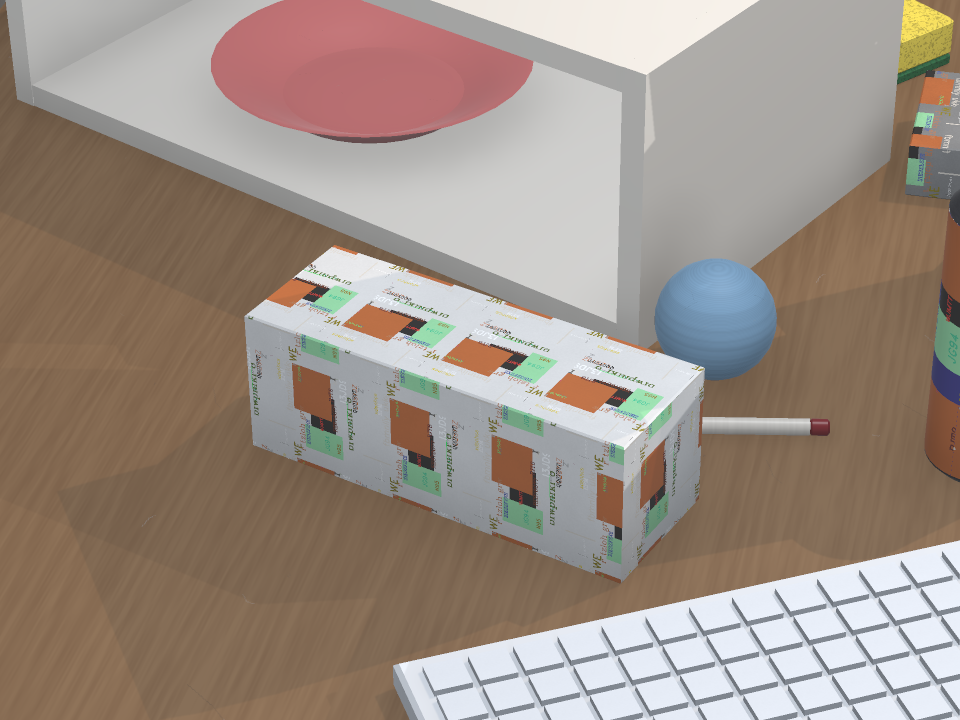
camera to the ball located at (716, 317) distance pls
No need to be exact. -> 1.2 m
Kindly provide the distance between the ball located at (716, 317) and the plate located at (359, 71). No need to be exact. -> 0.3 m
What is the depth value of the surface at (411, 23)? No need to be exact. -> 1.5 m
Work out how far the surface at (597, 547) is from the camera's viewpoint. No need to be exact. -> 1.1 m
